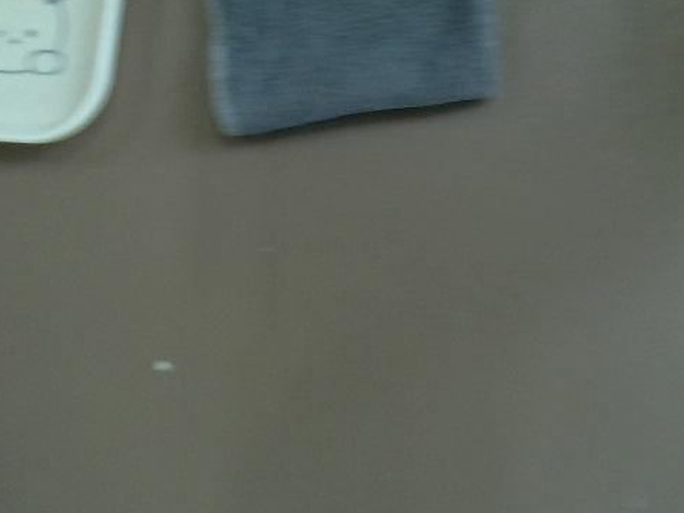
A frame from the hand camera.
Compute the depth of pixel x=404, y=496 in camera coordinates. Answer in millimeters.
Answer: Approximately 283mm
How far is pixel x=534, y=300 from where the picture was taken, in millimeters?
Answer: Approximately 279mm
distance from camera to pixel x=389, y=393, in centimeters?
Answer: Approximately 28.8cm
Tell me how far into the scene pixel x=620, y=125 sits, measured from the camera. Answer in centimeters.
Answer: Approximately 27.8cm
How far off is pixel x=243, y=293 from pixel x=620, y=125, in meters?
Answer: Approximately 0.181m
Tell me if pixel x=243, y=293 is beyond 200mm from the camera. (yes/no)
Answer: Yes
